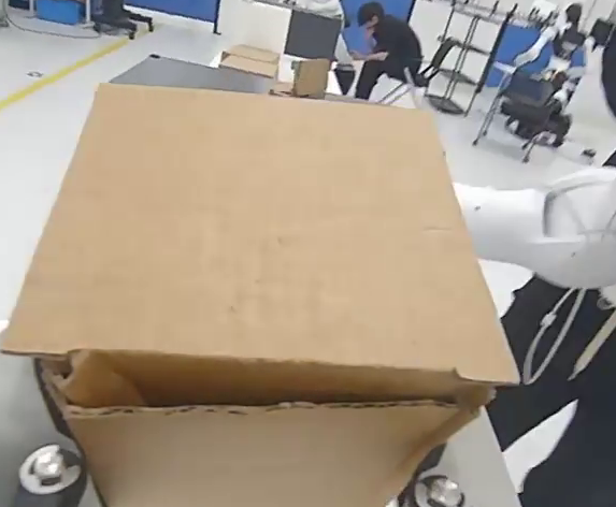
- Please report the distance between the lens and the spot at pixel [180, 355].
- Around 0.07 metres.
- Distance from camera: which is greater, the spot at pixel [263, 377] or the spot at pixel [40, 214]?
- The spot at pixel [40, 214].
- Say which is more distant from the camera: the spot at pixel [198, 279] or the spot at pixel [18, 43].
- The spot at pixel [18, 43].
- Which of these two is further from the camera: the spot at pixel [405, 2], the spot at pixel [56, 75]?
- The spot at pixel [405, 2].
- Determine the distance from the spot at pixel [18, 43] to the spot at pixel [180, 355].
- Around 6.53 metres.
